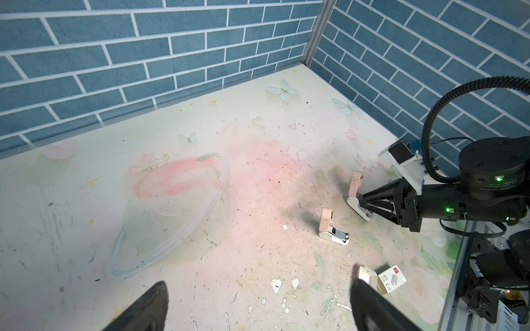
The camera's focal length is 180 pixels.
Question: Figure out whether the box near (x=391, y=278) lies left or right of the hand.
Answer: right

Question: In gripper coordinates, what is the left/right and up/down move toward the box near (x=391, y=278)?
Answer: right by 25.5 centimeters / down by 22.2 centimeters

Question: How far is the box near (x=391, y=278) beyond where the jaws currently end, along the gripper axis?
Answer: roughly 17.0 centimeters

